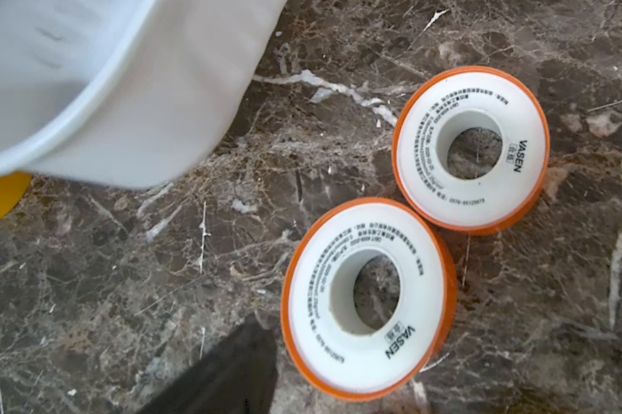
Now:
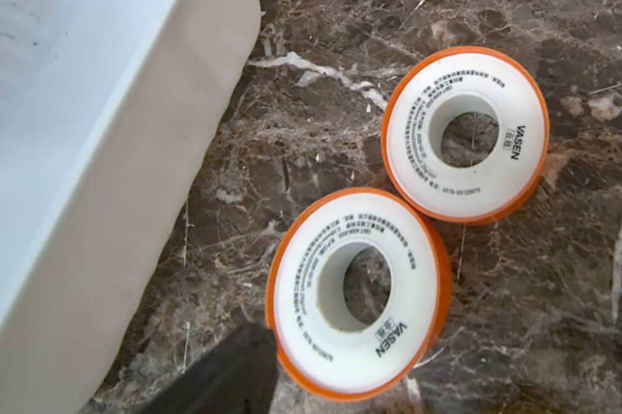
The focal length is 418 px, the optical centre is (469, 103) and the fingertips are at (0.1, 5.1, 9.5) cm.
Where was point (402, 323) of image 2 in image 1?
[410, 326]
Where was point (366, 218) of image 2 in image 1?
[377, 227]
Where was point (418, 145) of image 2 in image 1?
[427, 158]
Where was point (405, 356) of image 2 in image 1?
[413, 358]
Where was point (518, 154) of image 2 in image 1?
[520, 167]
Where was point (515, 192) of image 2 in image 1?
[518, 202]
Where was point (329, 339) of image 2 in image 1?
[340, 341]
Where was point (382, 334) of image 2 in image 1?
[392, 336]
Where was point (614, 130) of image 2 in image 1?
[610, 145]
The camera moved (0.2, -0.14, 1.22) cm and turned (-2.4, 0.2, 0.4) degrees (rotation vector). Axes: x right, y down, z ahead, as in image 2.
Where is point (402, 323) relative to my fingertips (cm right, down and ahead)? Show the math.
Match in image 1: (410, 326)
Lens distortion: small
With the camera's turn undone = (410, 326) rotated by (2.4, -0.2, -0.4) degrees = (411, 304)
Parallax in y = 304 - 323 = -19 px
Pixels from centre = 304 - 103 = 201 px
Depth = (focal length × move down - pixels from centre × move ahead) / parallax = (418 × (-0.14) - 201 × 1.22) / (-19) = (-58.52 - 245.22) / (-19) = -303.74 / (-19) = 16.0 cm
Right of the camera ≈ -2.6 cm
Down from the camera ≈ 7.9 cm
Offset = (right, down, depth) - fingertips = (-2.6, 7.9, 16.0) - (0.1, 5.1, 9.5) = (-2.7, 2.8, 6.5) cm
Between the fingers? no
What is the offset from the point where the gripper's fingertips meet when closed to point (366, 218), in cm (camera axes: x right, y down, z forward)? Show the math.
Match in image 1: (377, 227)
Lens distortion: small
With the camera's turn undone = (377, 227) rotated by (2.4, -0.2, -0.4) degrees = (377, 209)
Parallax in x = 377 - 366 = 11 px
Pixels from centre = 377 - 469 = -92 px
Depth = (focal length × move right - pixels from centre × move ahead) / parallax = (418 × 0.2 - (-92) × 1.22) / 11 = (83.6 - (-112.24)) / 11 = 195.84 / 11 = 17.8 cm
Right of the camera ≈ -4.4 cm
Down from the camera ≈ 4.6 cm
Offset = (right, down, depth) - fingertips = (-4.4, 4.6, 17.8) - (0.1, 5.1, 9.5) = (-4.5, -0.5, 8.3) cm
Between the fingers? no
